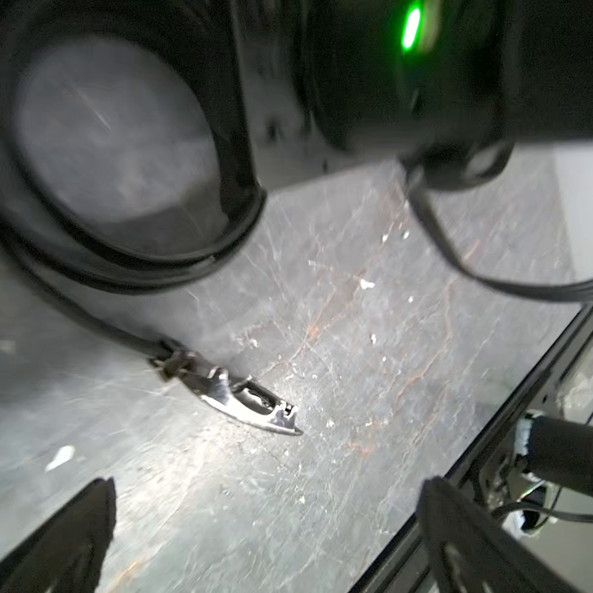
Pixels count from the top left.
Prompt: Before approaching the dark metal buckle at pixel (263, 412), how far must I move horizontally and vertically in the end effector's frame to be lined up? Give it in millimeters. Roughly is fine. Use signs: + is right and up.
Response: -1, -50

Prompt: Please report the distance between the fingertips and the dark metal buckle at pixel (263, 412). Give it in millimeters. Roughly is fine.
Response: 93

